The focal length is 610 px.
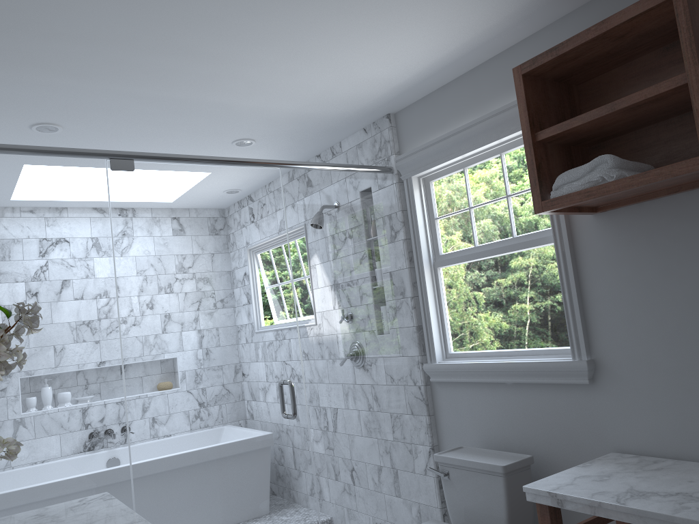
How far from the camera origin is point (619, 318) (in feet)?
7.76

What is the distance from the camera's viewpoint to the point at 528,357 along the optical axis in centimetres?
277

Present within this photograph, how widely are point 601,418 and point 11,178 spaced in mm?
6373

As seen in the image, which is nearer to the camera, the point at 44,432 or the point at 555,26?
the point at 555,26

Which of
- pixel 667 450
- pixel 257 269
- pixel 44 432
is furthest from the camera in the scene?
pixel 257 269

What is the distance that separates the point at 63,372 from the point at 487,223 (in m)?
11.5

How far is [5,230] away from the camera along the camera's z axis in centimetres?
676

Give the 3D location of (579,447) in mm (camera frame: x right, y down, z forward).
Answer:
(964, 780, 2539)

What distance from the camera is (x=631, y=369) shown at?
7.65 feet

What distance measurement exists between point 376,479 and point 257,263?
119 inches

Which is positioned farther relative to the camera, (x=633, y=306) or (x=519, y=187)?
(x=519, y=187)

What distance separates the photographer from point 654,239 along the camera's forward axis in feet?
7.33

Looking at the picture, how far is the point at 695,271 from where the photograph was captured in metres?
2.12

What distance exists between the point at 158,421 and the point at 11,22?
4.79m

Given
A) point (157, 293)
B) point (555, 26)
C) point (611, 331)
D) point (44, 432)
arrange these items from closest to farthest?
1. point (611, 331)
2. point (555, 26)
3. point (44, 432)
4. point (157, 293)

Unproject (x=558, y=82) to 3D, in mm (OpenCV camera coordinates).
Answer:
(821, -708, 2384)

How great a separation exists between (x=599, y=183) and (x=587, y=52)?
48cm

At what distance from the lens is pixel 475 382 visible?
3018 millimetres

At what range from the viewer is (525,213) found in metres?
15.0

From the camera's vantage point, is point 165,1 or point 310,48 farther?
point 310,48

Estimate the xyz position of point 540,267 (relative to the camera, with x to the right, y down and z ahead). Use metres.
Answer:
(4.55, 0.14, 14.44)

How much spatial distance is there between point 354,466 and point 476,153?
12.0 ft

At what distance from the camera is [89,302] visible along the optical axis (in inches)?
259
